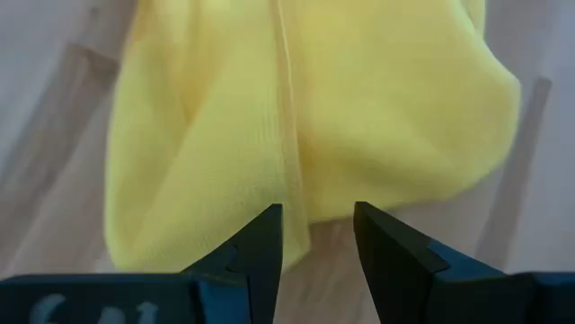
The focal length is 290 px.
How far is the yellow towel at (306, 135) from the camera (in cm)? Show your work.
Physical size ≈ 18.3 cm
Edges: (110, 135), (512, 135)
Size in the image = 512 − 110 = 402 px
Depth = focal length × physical size ÷ size in the image = 290 × 18.3 ÷ 402 = 13.2 cm
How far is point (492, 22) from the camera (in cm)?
16.7
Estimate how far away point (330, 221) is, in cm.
15.2
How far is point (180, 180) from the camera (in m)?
0.128
